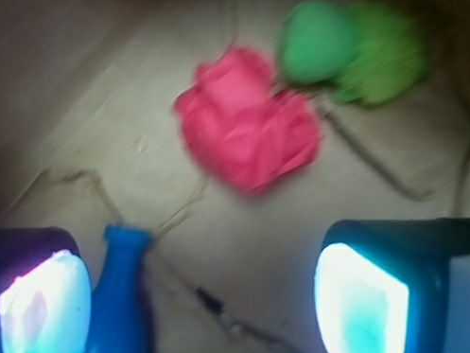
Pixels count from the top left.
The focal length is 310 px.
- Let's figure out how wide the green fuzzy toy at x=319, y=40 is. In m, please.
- roughly 0.030 meters
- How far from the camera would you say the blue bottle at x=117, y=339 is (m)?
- roughly 0.109 meters
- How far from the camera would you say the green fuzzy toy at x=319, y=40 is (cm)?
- roughly 12.5 centimeters
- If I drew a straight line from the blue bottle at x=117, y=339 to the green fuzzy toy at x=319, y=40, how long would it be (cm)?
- roughly 13.8 centimeters
